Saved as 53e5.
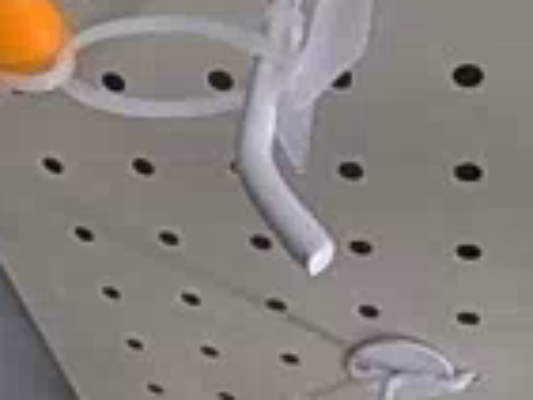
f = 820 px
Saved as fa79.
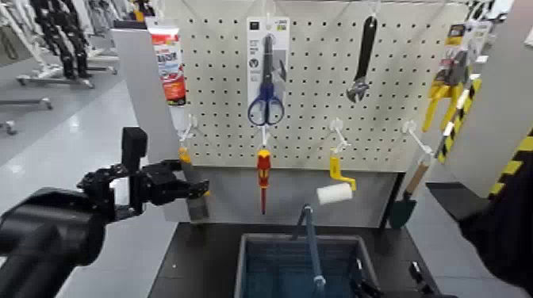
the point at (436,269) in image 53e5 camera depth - 9.1 inches
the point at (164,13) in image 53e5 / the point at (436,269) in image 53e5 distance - 4.1 inches
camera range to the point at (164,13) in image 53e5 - 7.4 inches
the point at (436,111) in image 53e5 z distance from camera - 7.6 inches
